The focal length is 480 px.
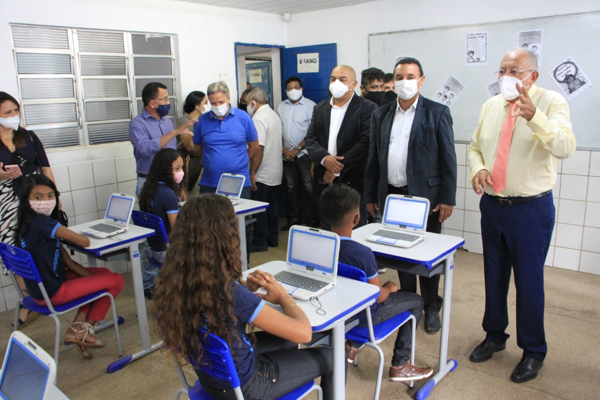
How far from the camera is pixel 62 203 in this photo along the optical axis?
3.93 m

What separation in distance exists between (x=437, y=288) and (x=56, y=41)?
11.4 feet

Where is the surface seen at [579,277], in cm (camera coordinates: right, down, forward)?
(230, 64, 397)

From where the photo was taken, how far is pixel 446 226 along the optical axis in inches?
188

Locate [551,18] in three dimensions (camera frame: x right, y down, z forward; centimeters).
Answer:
(201, -145, 386)

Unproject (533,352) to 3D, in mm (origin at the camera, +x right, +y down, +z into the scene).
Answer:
(1235, 807, 2557)

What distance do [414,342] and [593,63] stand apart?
8.99ft

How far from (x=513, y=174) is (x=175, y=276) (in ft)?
5.67

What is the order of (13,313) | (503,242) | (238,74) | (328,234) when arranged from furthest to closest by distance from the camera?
(238,74)
(13,313)
(503,242)
(328,234)

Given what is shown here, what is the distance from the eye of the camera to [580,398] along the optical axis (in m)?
2.40

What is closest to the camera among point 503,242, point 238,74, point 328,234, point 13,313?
point 328,234

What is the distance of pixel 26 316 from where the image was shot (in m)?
3.47

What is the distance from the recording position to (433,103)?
9.77 ft

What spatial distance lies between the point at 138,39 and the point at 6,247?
2445 mm

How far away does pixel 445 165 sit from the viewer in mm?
2928

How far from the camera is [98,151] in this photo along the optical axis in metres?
4.14

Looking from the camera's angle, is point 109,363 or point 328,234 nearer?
point 328,234

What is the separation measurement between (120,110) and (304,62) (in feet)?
7.30

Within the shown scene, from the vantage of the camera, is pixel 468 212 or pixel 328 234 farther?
pixel 468 212

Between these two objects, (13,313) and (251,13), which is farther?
(251,13)

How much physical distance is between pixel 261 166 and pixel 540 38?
2.74 m

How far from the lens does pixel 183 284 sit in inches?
62.2

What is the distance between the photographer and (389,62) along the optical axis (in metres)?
4.86
